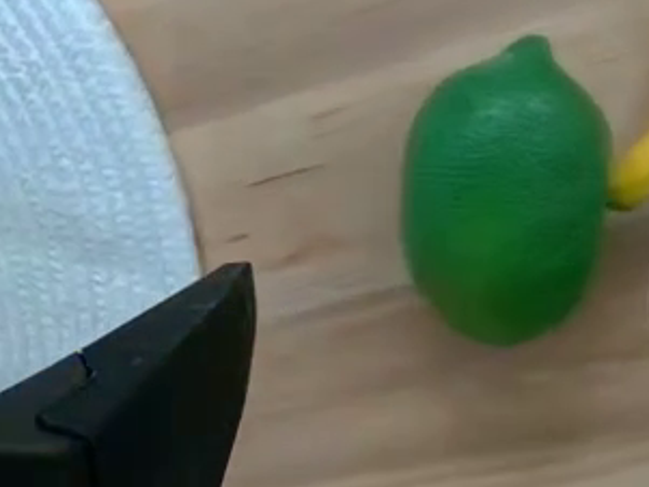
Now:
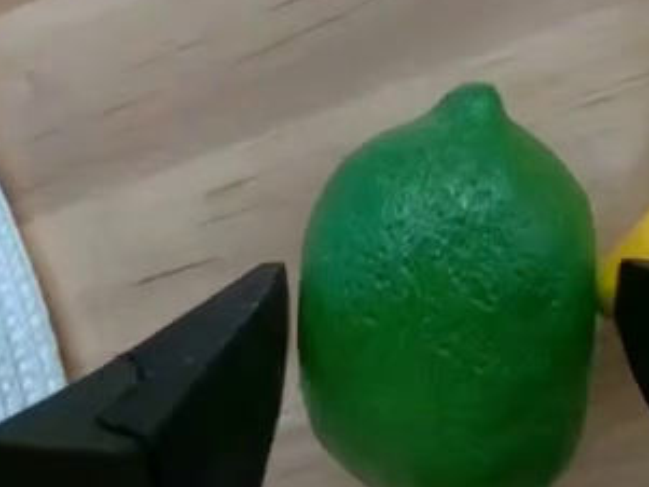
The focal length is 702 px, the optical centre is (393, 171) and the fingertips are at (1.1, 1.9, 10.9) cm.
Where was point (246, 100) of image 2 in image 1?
[347, 48]
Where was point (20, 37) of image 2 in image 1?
out of view
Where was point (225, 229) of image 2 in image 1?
[326, 144]
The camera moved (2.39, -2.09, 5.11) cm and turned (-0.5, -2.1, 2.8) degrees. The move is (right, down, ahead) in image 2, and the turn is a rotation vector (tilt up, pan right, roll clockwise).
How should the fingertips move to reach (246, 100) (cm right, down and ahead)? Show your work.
Match in image 1: (347, 48)
Lens distortion: small
Corrected for the turn = (347, 48) rotated by (0.5, 2.1, -2.8) degrees = (367, 44)
Shift in x = 367 - 246 = 121 px
Pixels from centre = 367 - 393 = -26 px
Depth = (focal length × move right - pixels from centre × move ahead) / shift = (702 × 2.39 - (-26) × 5.11) / 121 = (1677.78 - (-132.86)) / 121 = 1810.64 / 121 = 15.0 cm
Right of the camera = (x - centre x) × depth / focal length = (246 - 393) × 15.0 / 702 = -3.1 cm
Down from the camera = (y - centre y) × depth / focal length = (100 - 171) × 15.0 / 702 = -1.5 cm
Offset = (right, down, depth) - fingertips = (-3.1, -1.5, 15.0) - (1.1, 1.9, 10.9) = (-4.2, -3.4, 4.1) cm
Between the fingers? no
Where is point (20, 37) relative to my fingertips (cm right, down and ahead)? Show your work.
Match in image 1: out of view, so can't triangulate
Depth ≈ 15.4 cm
Right of the camera = (x - centre x) × depth / focal length = (20 - 393) × 15.4 / 702 = -8.2 cm
Down from the camera = (y - centre y) × depth / focal length = (37 - 171) × 15.4 / 702 = -2.9 cm
Offset = (right, down, depth) - fingertips = (-8.2, -2.9, 15.4) - (1.1, 1.9, 10.9) = (-9.3, -4.8, 4.5) cm
Between the fingers? no
